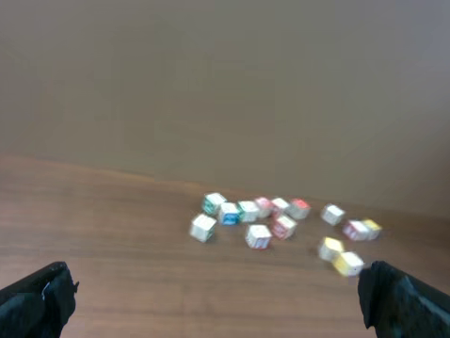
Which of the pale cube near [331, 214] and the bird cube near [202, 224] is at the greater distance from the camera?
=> The pale cube
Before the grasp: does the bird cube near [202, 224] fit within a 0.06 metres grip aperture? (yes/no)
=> Yes
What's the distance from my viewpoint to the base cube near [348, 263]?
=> 0.533 metres
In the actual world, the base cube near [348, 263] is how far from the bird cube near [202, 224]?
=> 0.264 metres
